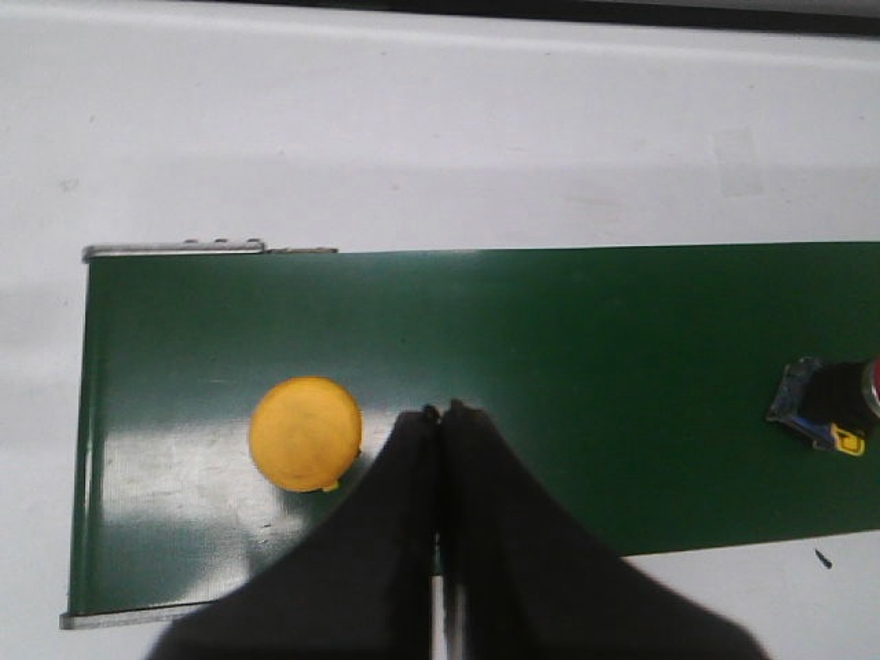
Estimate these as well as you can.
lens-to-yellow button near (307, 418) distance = 9.5 inches.
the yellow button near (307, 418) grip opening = 1.5 inches.
